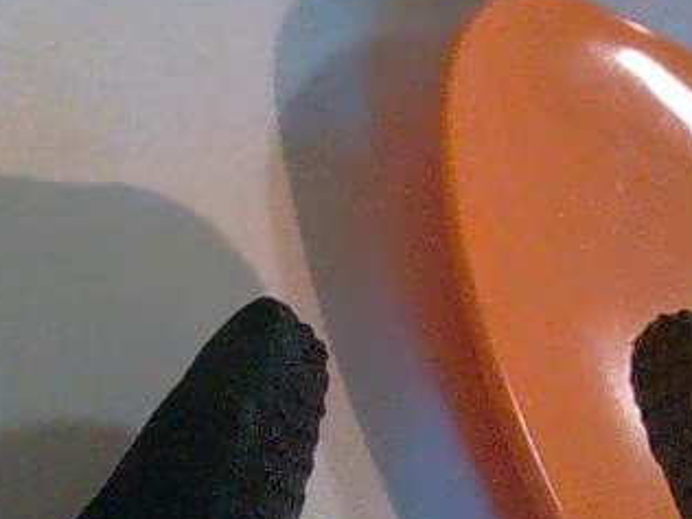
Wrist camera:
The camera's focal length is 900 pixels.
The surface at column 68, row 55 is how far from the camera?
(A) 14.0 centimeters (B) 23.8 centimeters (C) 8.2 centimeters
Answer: (A) 14.0 centimeters
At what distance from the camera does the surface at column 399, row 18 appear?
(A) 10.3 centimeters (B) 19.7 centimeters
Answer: (B) 19.7 centimeters
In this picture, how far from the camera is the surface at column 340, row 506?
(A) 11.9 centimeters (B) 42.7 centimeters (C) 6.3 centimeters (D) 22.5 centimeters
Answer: (A) 11.9 centimeters
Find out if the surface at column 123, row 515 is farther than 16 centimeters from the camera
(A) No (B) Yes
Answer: (A) No
